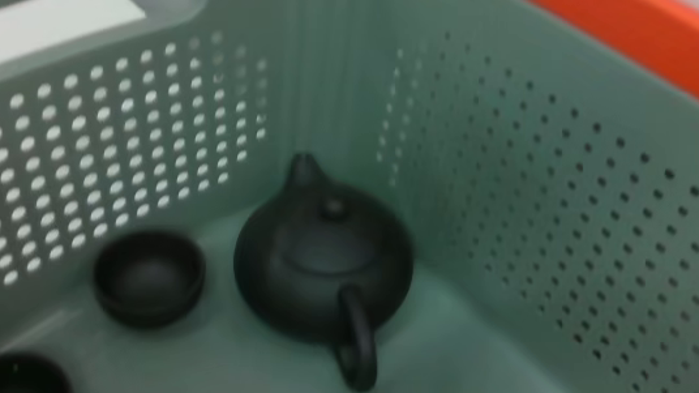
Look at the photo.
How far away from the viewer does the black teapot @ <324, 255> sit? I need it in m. about 0.346 m
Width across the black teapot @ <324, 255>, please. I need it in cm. about 8.1 cm
